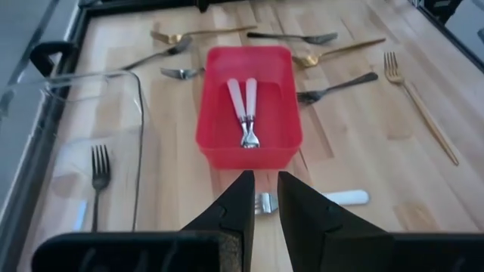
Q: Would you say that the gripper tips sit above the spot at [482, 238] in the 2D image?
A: Yes.
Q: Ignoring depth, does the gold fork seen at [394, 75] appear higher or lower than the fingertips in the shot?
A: In the shot, the gold fork seen at [394, 75] appears higher than the fingertips.
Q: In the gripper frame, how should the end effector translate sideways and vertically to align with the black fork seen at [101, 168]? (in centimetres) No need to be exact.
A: Aligning the claw with the black fork seen at [101, 168] in the end effector's frame takes 21 centimeters to the left and 10 centimeters down.
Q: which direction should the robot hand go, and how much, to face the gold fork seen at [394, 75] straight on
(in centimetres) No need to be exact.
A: Move the gripper 25 centimeters to the right and 1 centimeter up.
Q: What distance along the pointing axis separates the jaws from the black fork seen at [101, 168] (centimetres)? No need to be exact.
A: Around 20 centimeters to go.
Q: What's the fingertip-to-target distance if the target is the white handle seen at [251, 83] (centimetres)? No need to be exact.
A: 32 centimeters.
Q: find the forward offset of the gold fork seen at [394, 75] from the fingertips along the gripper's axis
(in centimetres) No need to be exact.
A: About 34 centimeters along the axis.
